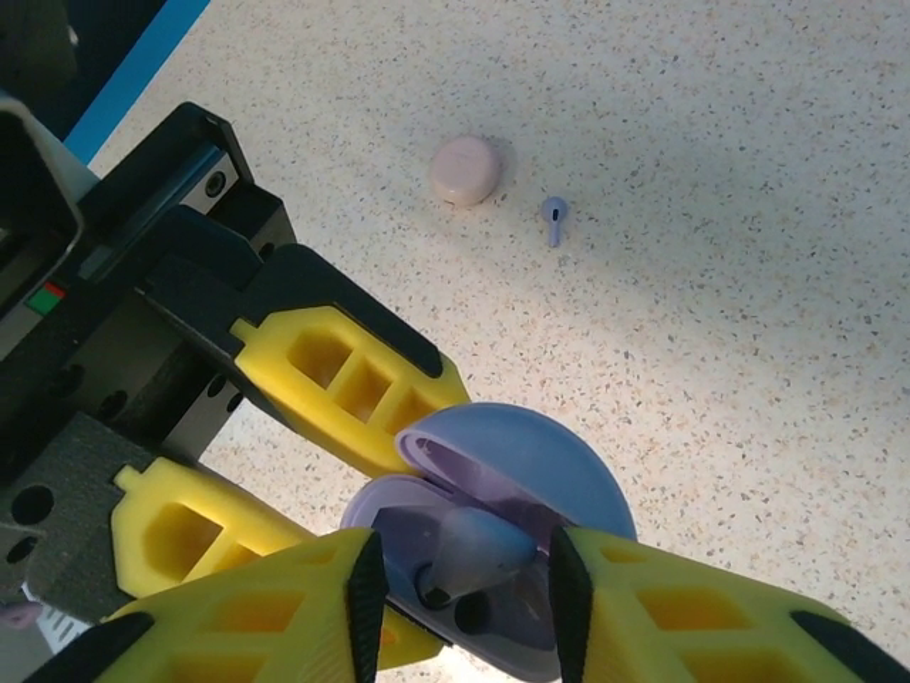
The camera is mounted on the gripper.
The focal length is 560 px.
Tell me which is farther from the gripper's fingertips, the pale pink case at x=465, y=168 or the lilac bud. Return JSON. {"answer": "pale pink case"}
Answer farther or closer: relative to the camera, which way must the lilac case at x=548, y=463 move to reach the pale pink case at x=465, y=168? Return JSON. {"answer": "farther"}
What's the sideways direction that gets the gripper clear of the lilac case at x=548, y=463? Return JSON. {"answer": "left"}
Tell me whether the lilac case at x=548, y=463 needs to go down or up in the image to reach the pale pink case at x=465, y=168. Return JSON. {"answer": "up"}
